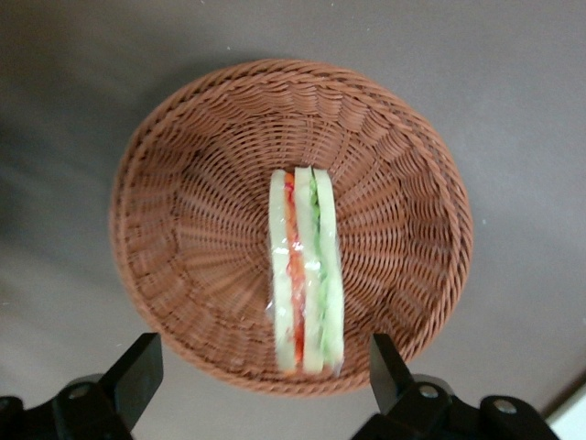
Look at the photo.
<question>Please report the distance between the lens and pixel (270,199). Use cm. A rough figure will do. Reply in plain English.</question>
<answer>From where the picture was taken, pixel (270,199) is about 28 centimetres away.</answer>
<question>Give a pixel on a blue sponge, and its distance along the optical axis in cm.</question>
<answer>I can't answer that: there isn't a blue sponge in the photo.</answer>
